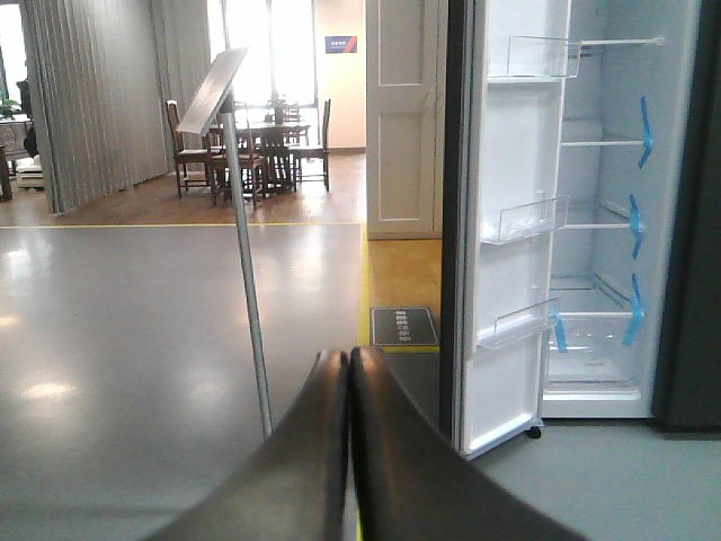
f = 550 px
1. Tell me: the spot at pixel x=472, y=296 or the spot at pixel x=384, y=72, which is nearer the camera?
[A] the spot at pixel x=384, y=72
[B] the spot at pixel x=472, y=296
[B] the spot at pixel x=472, y=296
2. Which lies at a shorter distance from the camera: the spot at pixel x=202, y=295 or the spot at pixel x=606, y=276?
[A] the spot at pixel x=202, y=295
[B] the spot at pixel x=606, y=276
[B] the spot at pixel x=606, y=276
3. Say the depth of the spot at pixel x=522, y=357.
[A] 0.70 m
[B] 1.51 m
[C] 0.33 m
[D] 0.15 m
[B] 1.51 m
4. Determine whether the spot at pixel x=395, y=459 is positioned at a distance of less than 0.031 m from the camera.
[A] No
[B] Yes
[A] No
